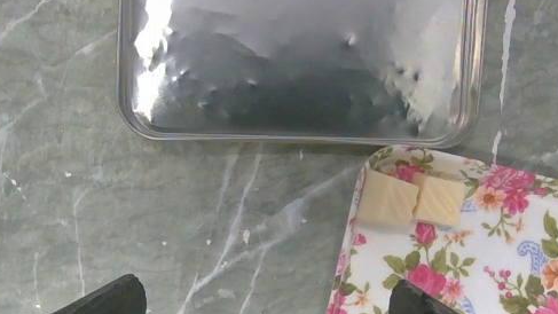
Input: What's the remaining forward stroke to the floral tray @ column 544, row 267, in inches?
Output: 3.3
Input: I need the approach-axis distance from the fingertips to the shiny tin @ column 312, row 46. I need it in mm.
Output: 154
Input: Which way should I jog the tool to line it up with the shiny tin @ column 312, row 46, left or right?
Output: right
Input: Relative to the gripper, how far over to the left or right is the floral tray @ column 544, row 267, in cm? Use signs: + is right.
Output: 15.6
